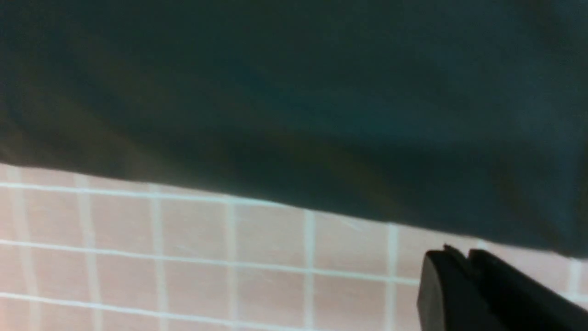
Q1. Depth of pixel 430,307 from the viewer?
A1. The depth is 3.7 in.

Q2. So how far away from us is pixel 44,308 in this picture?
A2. 11.0 in or so.

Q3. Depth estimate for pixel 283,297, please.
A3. Roughly 9.8 in from the viewpoint.

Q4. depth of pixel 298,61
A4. Close to 8.6 in.

